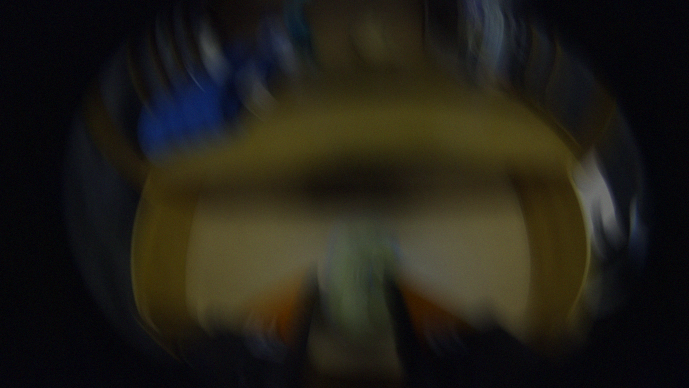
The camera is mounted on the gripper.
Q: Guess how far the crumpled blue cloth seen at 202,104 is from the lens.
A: Maybe 12.8 centimetres.
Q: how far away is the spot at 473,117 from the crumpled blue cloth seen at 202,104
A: ~24.7 centimetres
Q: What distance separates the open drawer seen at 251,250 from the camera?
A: That's 23.1 centimetres.
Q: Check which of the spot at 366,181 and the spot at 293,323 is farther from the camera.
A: My answer is the spot at 366,181.
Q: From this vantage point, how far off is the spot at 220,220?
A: It's 26.2 centimetres away.
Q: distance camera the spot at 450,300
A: Approximately 16.6 centimetres.
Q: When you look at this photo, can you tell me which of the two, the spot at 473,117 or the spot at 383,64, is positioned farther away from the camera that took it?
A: The spot at 383,64 is deeper.
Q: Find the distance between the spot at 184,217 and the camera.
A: Looks like 23.2 centimetres.
